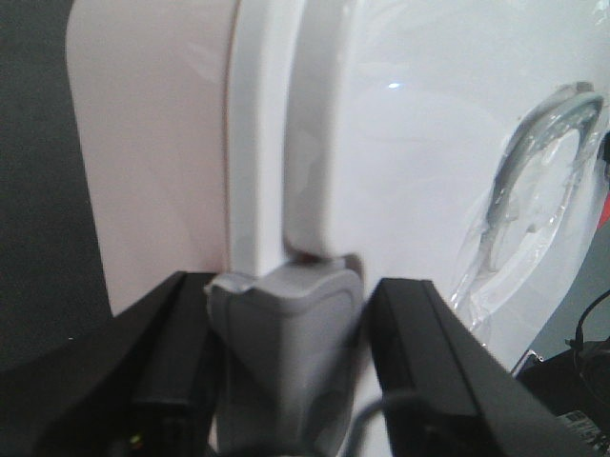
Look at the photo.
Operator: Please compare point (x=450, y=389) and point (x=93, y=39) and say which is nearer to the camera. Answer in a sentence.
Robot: Measured from the camera, the closer of point (x=450, y=389) and point (x=93, y=39) is point (x=450, y=389).
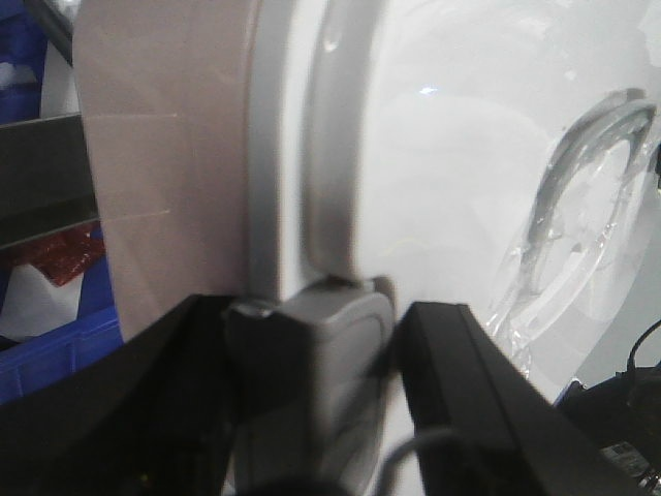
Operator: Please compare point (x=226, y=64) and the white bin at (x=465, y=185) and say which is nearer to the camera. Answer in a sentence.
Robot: Measured from the camera, the closer of point (x=226, y=64) and the white bin at (x=465, y=185) is point (x=226, y=64).
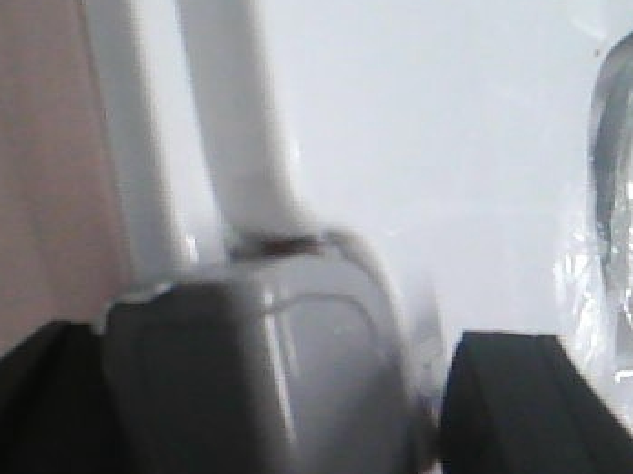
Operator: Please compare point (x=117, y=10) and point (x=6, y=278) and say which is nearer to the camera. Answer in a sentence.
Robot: Measured from the camera, the closer of point (x=117, y=10) and point (x=6, y=278) is point (x=117, y=10).
